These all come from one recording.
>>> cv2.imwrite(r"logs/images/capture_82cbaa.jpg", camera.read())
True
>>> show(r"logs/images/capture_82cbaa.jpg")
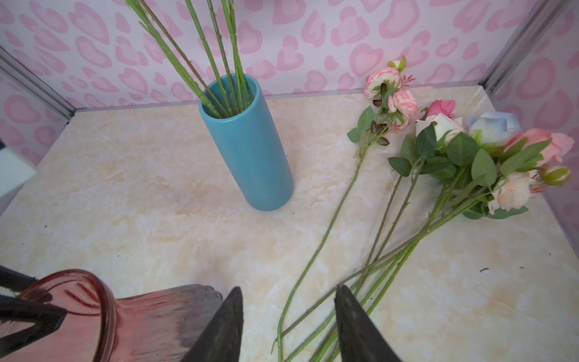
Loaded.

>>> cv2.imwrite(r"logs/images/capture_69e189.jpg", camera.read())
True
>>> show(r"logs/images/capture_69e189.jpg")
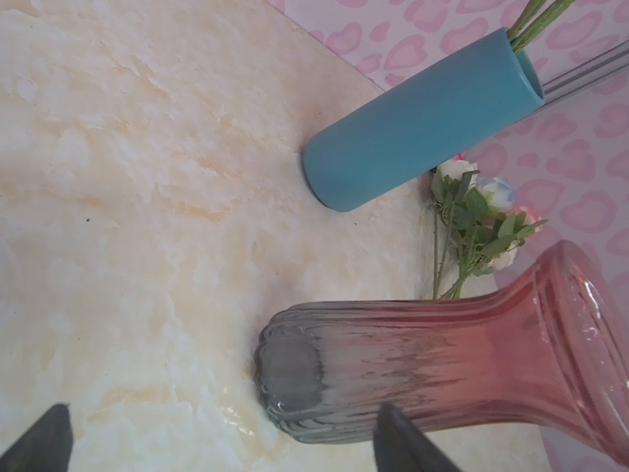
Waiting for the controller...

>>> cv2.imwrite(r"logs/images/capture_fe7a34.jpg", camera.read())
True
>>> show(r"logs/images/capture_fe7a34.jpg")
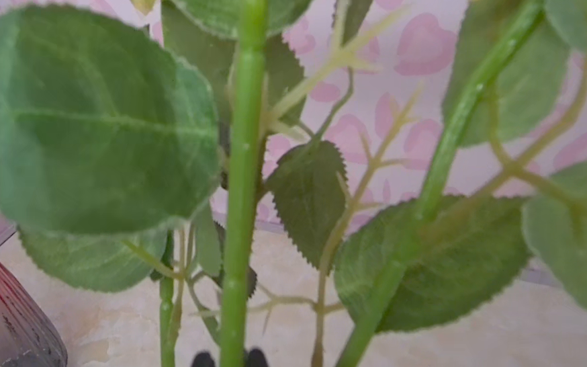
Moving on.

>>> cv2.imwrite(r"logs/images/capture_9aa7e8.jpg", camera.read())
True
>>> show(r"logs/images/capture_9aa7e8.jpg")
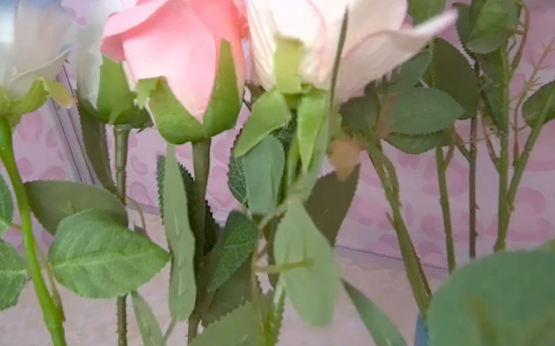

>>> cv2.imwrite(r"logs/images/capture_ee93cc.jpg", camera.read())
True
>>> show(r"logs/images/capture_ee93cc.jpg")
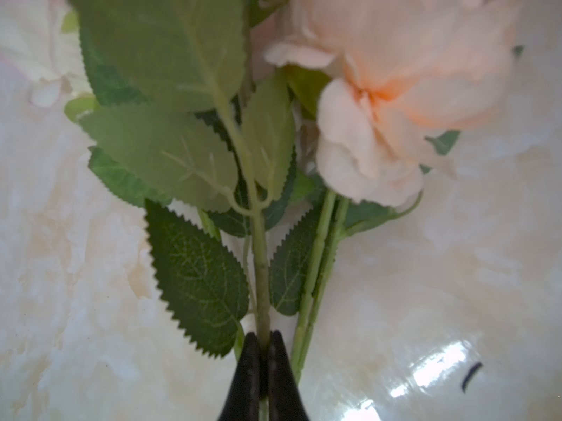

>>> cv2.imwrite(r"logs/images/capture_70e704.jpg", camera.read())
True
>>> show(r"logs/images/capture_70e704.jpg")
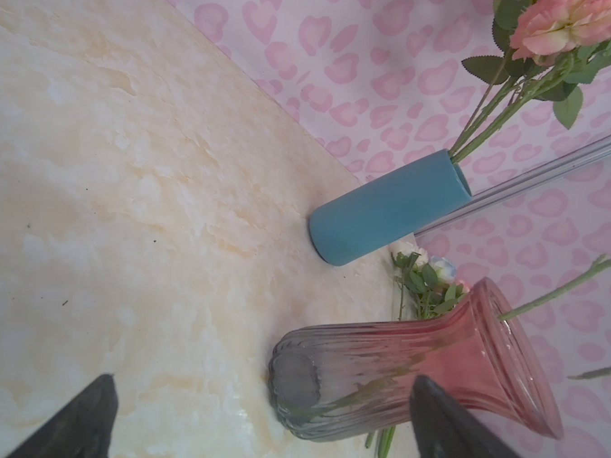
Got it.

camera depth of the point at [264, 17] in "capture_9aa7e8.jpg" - 14.0 cm.
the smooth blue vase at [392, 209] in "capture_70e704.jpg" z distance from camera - 43.4 cm.
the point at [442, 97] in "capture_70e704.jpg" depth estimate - 67.8 cm.
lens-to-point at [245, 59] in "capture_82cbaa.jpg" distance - 48.9 cm.
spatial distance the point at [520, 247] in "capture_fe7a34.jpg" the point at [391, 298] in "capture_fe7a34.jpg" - 2.9 cm.
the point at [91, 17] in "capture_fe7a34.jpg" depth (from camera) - 6.7 cm.
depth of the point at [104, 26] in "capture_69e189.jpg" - 29.4 cm.
